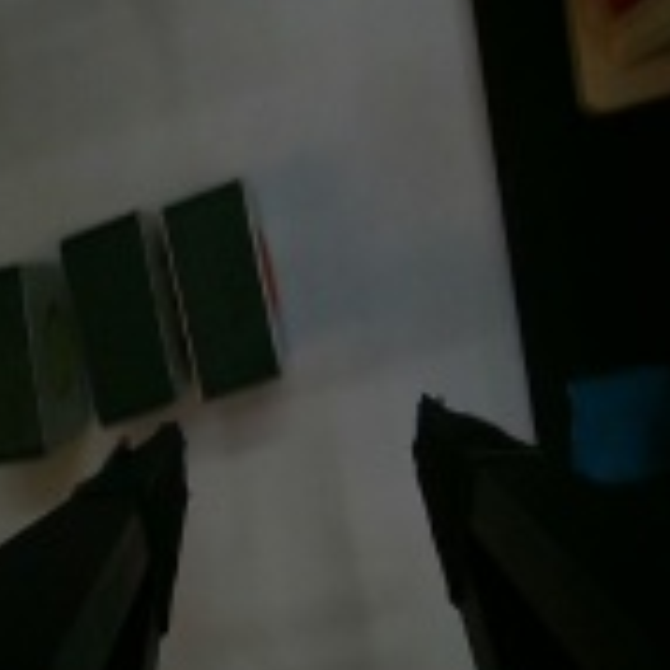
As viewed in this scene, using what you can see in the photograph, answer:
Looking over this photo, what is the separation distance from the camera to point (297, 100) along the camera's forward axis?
211mm

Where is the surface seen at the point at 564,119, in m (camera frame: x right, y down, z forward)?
(0.064, -0.045, 0.215)

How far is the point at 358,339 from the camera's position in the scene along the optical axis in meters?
0.214

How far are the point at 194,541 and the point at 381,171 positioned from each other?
98 millimetres

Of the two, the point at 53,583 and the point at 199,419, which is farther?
the point at 199,419

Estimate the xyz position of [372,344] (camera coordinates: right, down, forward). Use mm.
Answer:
(10, 2, 215)

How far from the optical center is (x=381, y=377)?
0.705 ft

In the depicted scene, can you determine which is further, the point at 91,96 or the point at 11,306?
the point at 91,96

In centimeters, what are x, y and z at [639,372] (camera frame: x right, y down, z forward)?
(8.7, 0.8, 22.0)

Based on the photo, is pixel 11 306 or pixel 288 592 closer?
pixel 11 306

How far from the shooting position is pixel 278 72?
211 millimetres

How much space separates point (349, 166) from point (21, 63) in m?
0.098

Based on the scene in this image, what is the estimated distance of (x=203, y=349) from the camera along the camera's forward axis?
0.179m

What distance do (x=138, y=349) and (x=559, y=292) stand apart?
0.119 m

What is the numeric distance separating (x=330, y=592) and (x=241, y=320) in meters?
0.073

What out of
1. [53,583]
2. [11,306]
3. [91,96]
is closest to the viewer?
[53,583]

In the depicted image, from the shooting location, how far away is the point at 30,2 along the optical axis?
0.683 feet

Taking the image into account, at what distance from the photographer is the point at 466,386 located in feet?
0.708

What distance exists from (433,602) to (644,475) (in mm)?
67

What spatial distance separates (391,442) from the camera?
0.216 meters

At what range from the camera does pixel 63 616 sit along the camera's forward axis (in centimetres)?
7.9

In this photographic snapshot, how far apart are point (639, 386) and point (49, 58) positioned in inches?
7.28

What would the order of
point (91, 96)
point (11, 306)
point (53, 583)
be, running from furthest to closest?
point (91, 96) → point (11, 306) → point (53, 583)
